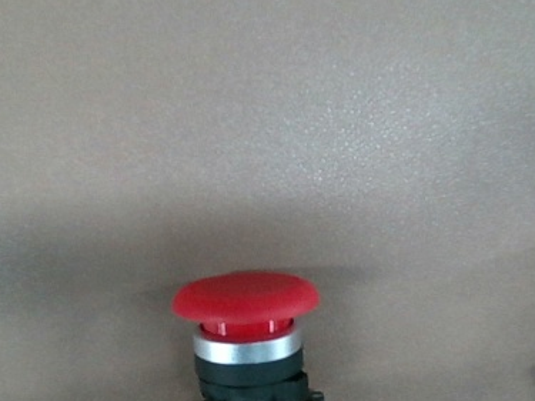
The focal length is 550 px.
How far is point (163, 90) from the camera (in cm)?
15.4
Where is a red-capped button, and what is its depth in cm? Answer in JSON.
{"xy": [243, 306], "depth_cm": 13.4}
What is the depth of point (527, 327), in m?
0.17
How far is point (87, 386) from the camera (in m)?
0.17
